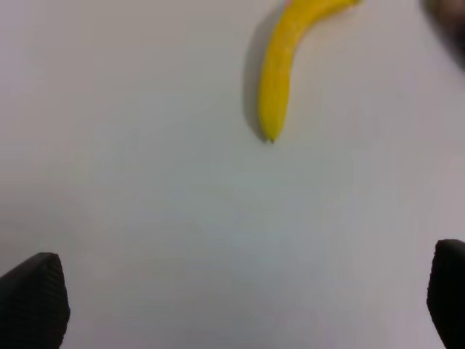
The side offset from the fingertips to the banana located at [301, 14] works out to 2.5 in to the right.
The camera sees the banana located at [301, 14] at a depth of 16.7 in.
